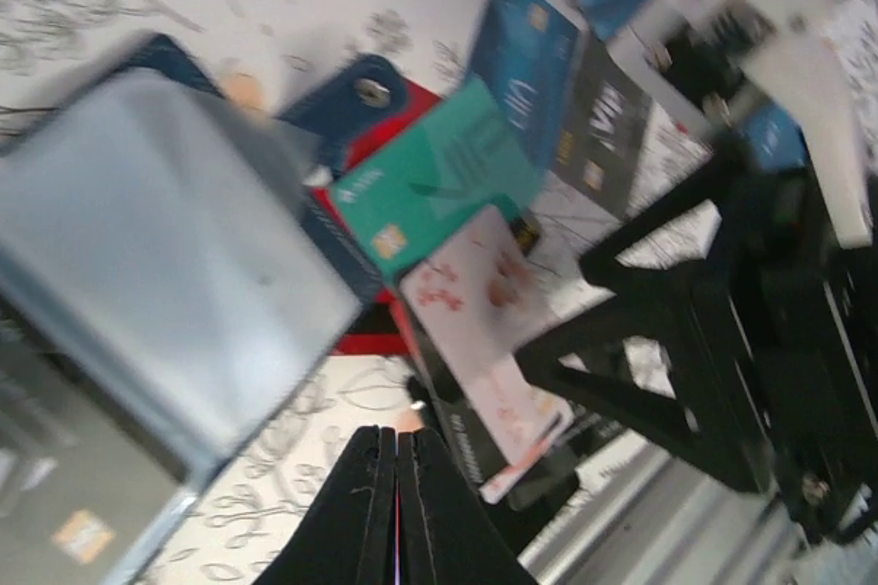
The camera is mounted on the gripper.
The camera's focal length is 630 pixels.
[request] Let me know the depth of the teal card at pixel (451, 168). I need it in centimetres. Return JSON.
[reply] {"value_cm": 23.7}
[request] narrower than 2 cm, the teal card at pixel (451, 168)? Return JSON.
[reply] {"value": false}
